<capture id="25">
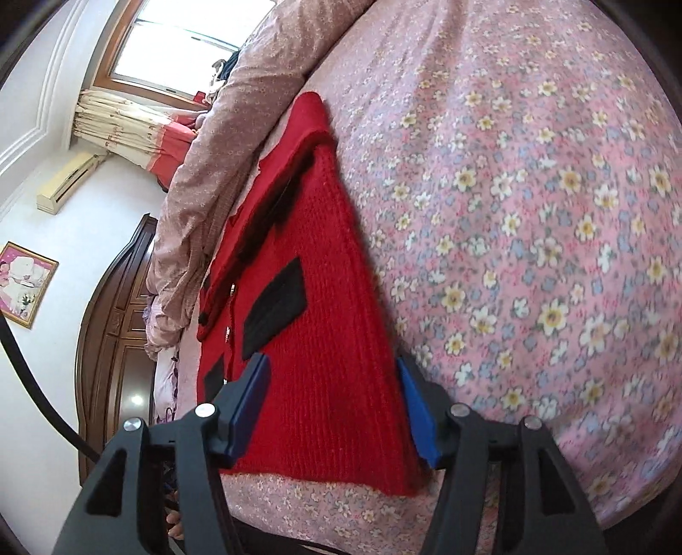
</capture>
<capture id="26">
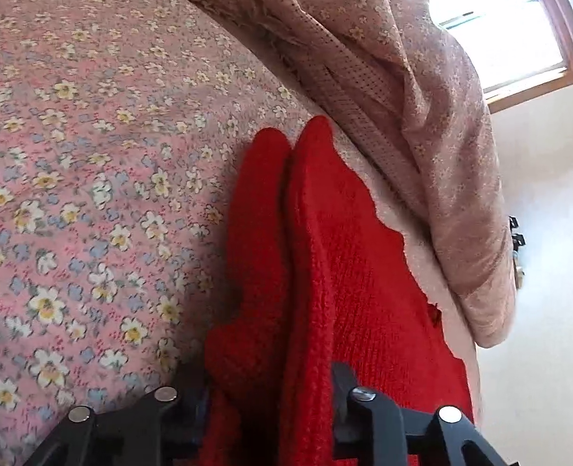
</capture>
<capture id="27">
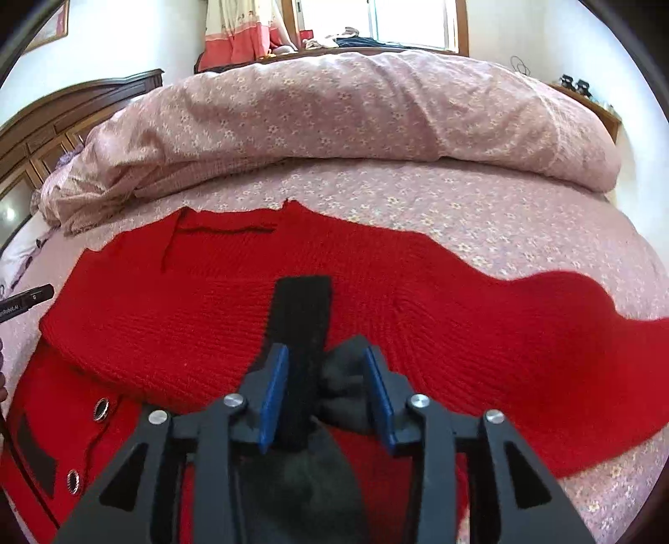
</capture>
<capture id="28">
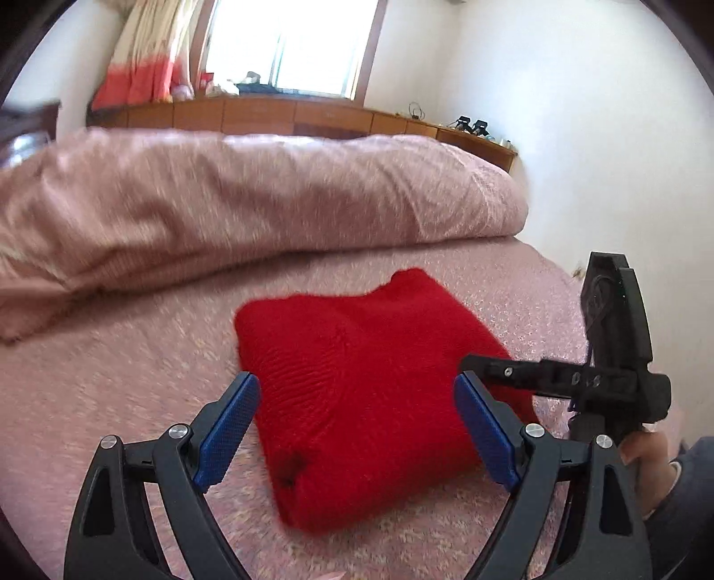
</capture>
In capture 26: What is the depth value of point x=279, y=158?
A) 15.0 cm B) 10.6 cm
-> A
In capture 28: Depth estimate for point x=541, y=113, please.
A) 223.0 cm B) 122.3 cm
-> B
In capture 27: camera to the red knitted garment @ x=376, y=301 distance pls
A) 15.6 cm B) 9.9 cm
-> A
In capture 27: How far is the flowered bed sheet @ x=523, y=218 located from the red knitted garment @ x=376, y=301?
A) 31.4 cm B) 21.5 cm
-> B
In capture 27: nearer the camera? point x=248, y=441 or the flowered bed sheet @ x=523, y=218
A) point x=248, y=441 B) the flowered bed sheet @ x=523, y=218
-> A
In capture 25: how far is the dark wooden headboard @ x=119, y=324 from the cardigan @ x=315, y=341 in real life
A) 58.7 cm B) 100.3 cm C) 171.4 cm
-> C
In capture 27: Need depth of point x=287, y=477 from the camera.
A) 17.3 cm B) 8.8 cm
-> B
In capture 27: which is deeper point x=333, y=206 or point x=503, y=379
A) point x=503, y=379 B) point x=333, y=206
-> B
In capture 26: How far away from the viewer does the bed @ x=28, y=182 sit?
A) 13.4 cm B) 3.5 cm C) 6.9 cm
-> C
